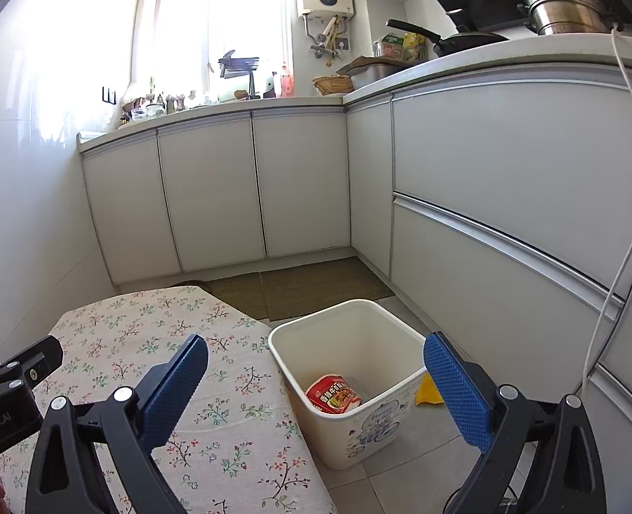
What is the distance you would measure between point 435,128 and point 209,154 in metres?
0.847

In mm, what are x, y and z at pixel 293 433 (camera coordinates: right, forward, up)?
(-28, 281, -217)

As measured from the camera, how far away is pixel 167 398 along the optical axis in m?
0.070

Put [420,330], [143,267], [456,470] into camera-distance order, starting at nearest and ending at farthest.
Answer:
[456,470]
[420,330]
[143,267]

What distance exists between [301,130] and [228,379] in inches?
39.20

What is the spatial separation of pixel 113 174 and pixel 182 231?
430 mm

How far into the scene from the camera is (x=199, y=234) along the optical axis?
1101mm

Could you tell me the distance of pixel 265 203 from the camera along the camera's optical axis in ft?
3.705

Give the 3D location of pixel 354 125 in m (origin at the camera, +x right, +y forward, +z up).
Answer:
(0.157, 1.009, 0.543)

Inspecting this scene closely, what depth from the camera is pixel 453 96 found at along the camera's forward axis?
1.539 feet

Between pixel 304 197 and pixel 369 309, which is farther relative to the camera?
pixel 304 197

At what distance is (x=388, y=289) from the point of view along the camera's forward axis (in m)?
1.074

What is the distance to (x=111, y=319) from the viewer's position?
48.0 cm

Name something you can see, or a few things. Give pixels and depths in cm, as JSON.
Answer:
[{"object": "brown mat", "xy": [313, 286], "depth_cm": 113.8}, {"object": "cream waste bin", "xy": [367, 427], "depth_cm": 35.6}, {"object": "yellow scrap", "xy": [427, 392], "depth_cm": 58.0}, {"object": "red instant-noodle cup", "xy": [333, 394], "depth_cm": 47.9}]

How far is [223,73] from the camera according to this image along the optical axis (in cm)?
109.8

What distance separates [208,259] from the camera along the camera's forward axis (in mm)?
1157

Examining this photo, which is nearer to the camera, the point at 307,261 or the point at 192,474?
the point at 192,474

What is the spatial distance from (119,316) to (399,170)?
34.09 inches
